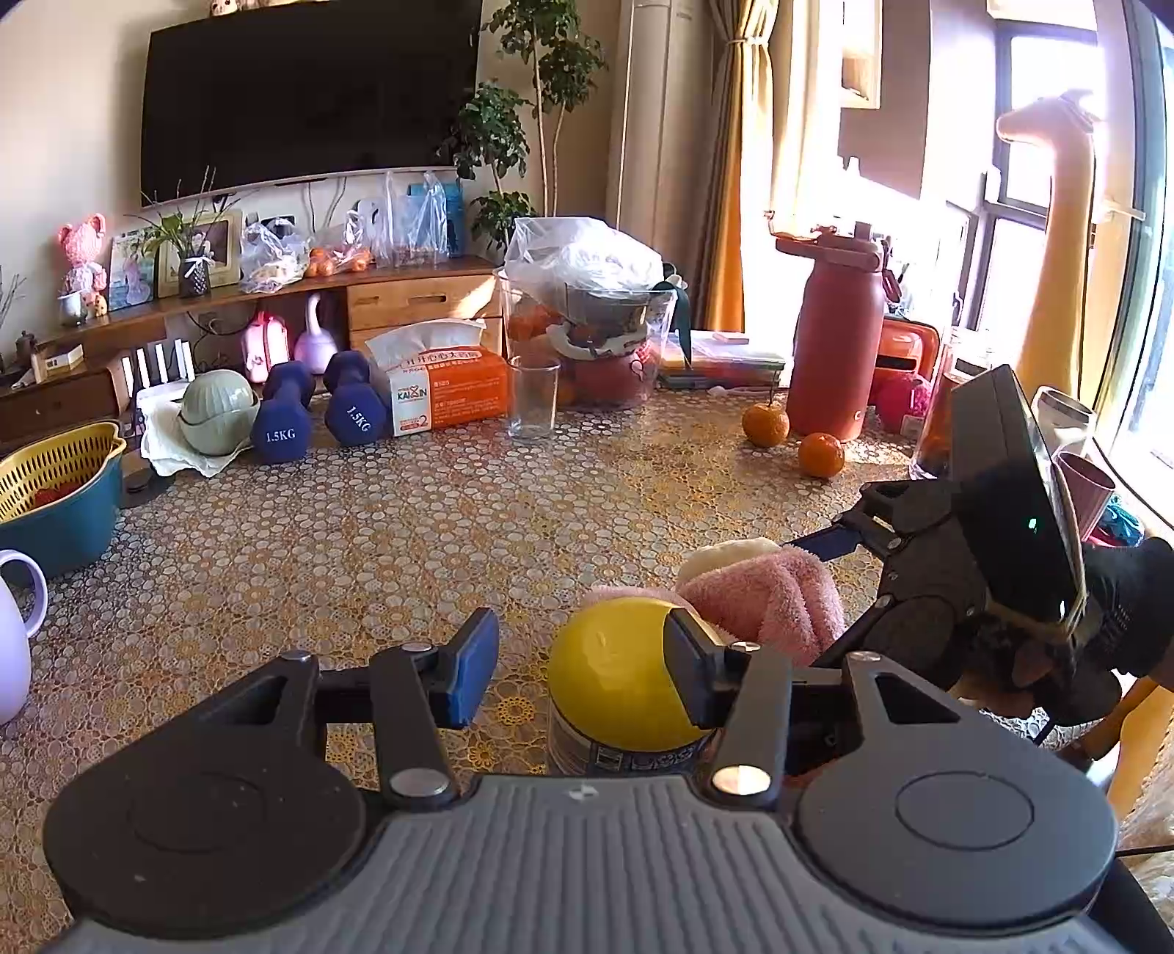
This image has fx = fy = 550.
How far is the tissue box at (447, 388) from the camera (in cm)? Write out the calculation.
Physical size ≈ 8.2 cm
Edges: (440, 348), (455, 425)
Size in pixels = sqrt((455 - 440)^2 + (425 - 348)^2) = 78 px
Distance from the camera = focal length * physical size / size in pixels = 550 * 8.2 / 78 = 57.8 cm
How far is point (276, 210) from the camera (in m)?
1.499
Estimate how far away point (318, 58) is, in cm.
121.1
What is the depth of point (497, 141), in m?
1.477
